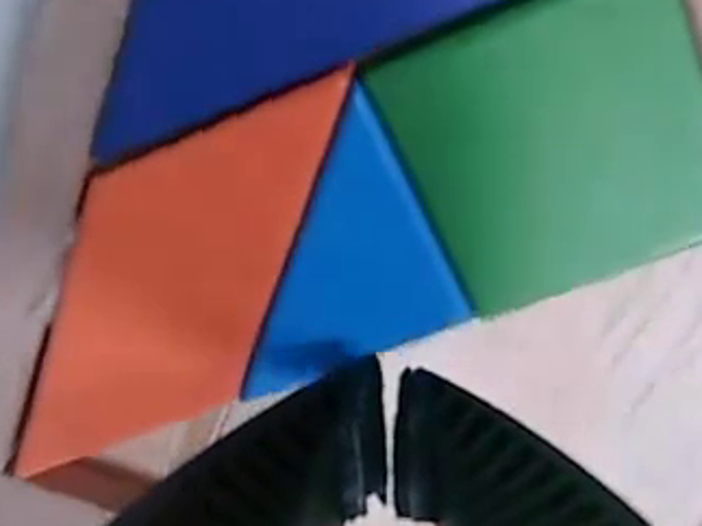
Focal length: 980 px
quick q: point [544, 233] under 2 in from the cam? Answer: No.
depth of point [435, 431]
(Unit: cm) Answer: 11.5
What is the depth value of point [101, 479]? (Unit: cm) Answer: 15.2
